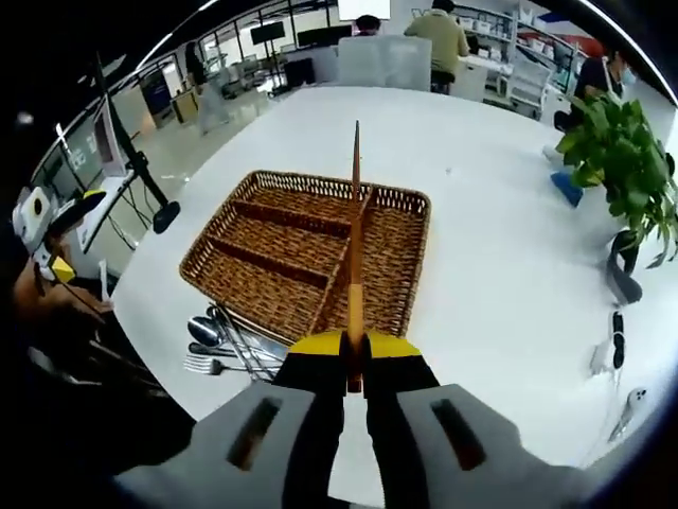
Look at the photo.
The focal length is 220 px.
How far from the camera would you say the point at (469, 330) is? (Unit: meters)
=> 0.247
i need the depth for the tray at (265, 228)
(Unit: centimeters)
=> 37.9
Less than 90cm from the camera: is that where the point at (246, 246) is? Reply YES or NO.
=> YES
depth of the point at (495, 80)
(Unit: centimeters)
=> 182.5
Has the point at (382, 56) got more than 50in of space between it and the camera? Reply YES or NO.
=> NO
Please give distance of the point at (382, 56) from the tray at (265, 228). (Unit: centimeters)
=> 95.0
